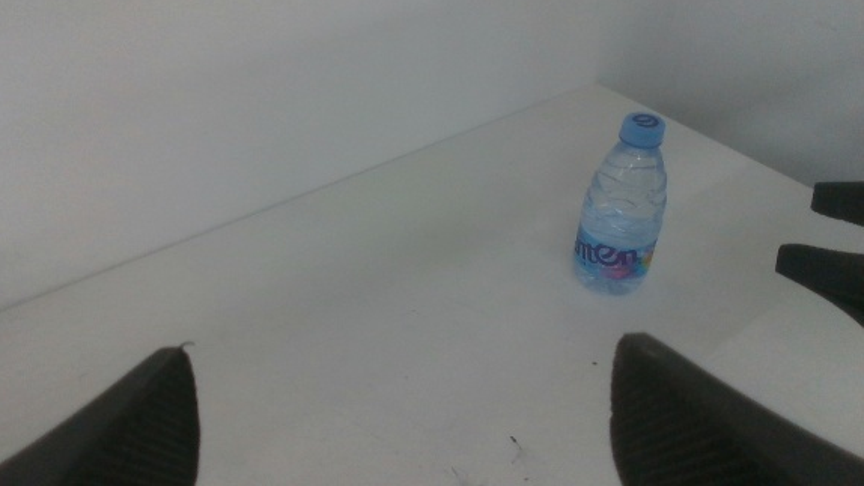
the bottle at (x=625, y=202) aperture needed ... 2.4 in.
